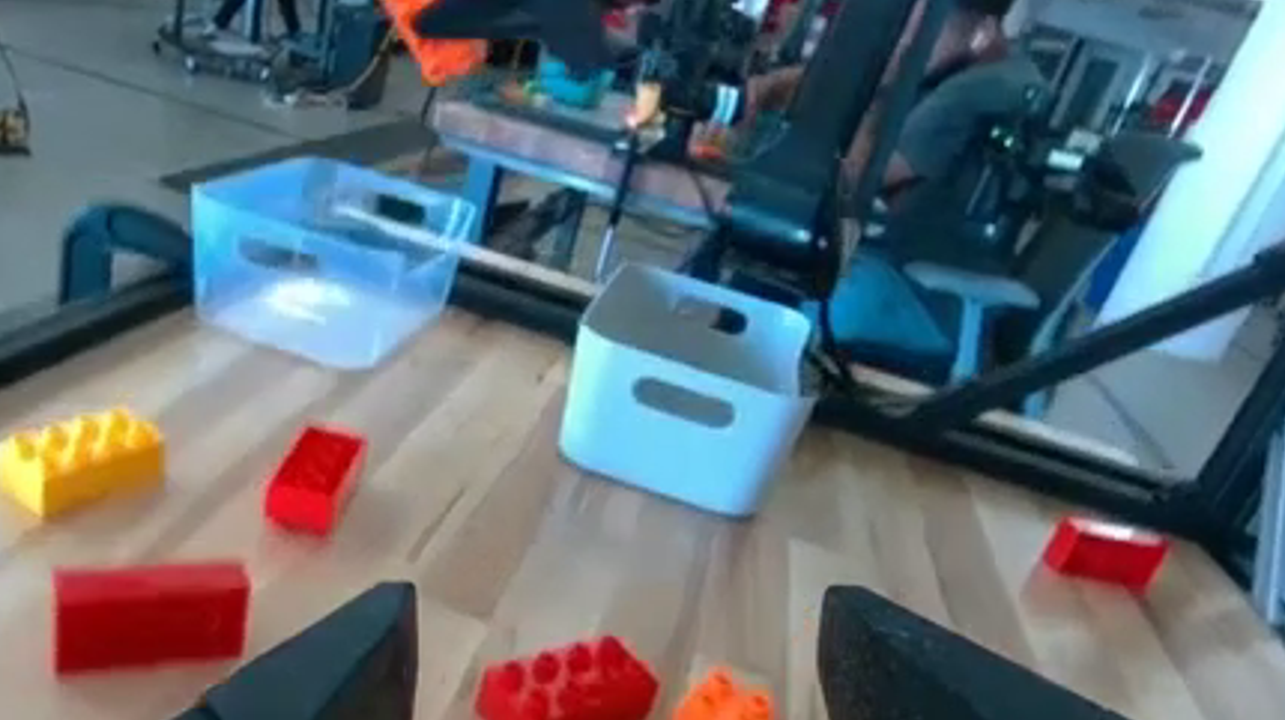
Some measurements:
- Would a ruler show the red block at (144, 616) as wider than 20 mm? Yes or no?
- Yes
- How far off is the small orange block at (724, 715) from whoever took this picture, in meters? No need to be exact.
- 0.37 m
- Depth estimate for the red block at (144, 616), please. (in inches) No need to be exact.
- 13 in
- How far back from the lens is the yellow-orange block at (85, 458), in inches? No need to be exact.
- 16 in
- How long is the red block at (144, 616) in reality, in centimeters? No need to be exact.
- 6 cm
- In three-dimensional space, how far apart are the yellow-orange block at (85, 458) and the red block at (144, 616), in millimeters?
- 116 mm
